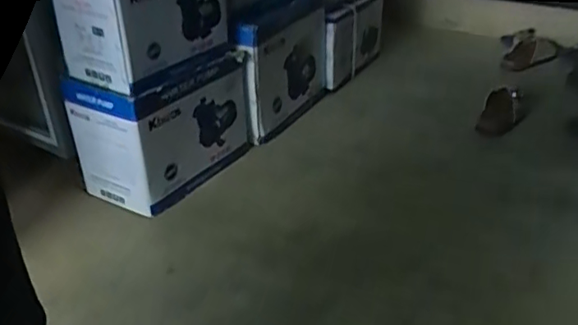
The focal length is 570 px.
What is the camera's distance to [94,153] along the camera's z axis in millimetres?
1168

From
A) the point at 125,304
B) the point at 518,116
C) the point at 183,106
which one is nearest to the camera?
the point at 125,304

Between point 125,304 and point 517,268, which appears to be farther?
point 517,268

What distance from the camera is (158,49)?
3.587 ft

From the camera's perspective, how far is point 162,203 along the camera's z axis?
1196 mm

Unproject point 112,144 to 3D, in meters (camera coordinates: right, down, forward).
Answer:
(-0.352, -0.035, 1.125)

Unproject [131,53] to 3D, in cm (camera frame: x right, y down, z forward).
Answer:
(-28.8, -20.0, 103.7)

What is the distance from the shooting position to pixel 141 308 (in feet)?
3.059

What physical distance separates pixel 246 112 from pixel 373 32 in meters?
0.736

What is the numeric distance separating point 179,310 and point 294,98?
2.545ft

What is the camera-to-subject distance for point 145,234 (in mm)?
1108

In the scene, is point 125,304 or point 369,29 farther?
point 369,29

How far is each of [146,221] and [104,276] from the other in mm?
150

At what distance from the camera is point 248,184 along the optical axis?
139.9cm

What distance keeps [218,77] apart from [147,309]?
1.762ft

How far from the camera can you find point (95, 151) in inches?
45.61

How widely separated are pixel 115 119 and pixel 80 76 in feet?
0.386

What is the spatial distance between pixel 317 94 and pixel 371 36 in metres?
0.385

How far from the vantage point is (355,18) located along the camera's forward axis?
184.7 centimetres

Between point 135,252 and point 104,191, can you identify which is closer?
point 135,252

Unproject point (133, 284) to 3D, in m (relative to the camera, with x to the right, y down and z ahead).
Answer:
(-0.275, 0.215, 0.999)

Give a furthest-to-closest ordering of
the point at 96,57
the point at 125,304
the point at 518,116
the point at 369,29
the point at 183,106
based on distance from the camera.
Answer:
the point at 369,29, the point at 518,116, the point at 183,106, the point at 96,57, the point at 125,304

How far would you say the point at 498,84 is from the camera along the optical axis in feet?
6.046
